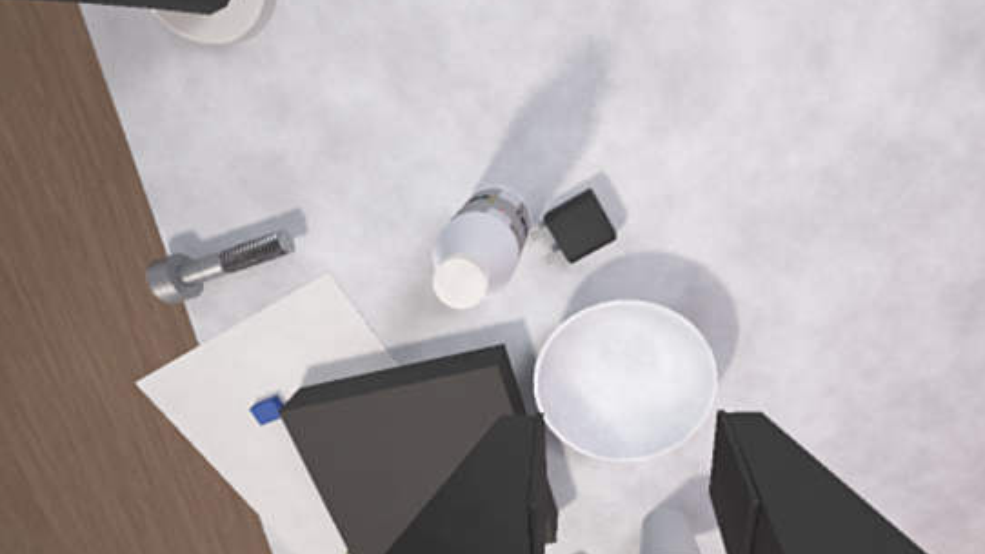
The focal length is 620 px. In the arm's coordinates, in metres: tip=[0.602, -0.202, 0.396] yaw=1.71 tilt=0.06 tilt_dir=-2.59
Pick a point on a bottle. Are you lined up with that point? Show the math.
Bottle: at (480, 246)
Where the gripper would land: (598, 149)
Error right in the image ~ -0.072 m
Error up in the image ~ -0.038 m
Image right, in the arm's axes = (cos(yaw), sin(yaw)) = (cos(1.71), sin(1.71)) = (-0.139, 0.990)
Image up, in the arm's axes = (-sin(yaw), cos(yaw)) = (-0.990, -0.139)
Move = error right * image right + error up * image up = -0.072 * (-0.139, 0.990) + (-0.038) * (-0.990, -0.139) = (0.048, -0.066) m
New position = tip + move = (0.602, -0.202) + (0.048, -0.066) = (0.650, -0.268) m
Length of the move = sqrt(0.048**2 + (-0.066)**2) = 0.082 m
Lined up (within 0.02 m)? 0.082 >= 0.02, so no
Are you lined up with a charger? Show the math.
Charger: at (577, 227)
Where the gripper would land: (598, 149)
Error right in the image ~ -0.017 m
Error up in the image ~ -0.056 m
Image right, in the arm's axes = (cos(yaw), sin(yaw)) = (cos(1.71), sin(1.71)) = (-0.139, 0.990)
Image up, in the arm's axes = (-sin(yaw), cos(yaw)) = (-0.990, -0.139)
Move = error right * image right + error up * image up = -0.017 * (-0.139, 0.990) + (-0.056) * (-0.990, -0.139) = (0.058, -0.009) m
New position = tip + move = (0.602, -0.202) + (0.058, -0.009) = (0.660, -0.211) m
Length of the move = sqrt(0.058**2 + (-0.009)**2) = 0.059 m
Lined up (within 0.02 m)? 0.059 >= 0.02, so no
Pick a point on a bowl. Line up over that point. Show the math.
Bowl: at (626, 380)
Where the gripper would land: (598, 149)
Error right in the image ~ 0.024 m
Error up in the image ~ -0.200 m
Image right, in the arm's axes = (cos(yaw), sin(yaw)) = (cos(1.71), sin(1.71)) = (-0.139, 0.990)
Image up, in the arm's axes = (-sin(yaw), cos(yaw)) = (-0.990, -0.139)
Move = error right * image right + error up * image up = 0.024 * (-0.139, 0.990) + (-0.200) * (-0.990, -0.139) = (0.195, 0.052) m
New position = tip + move = (0.602, -0.202) + (0.195, 0.052) = (0.797, -0.150) m
Length of the move = sqrt(0.195**2 + 0.052**2) = 0.202 m
Lined up already (within 0.02 m)? 0.202 >= 0.02, so no
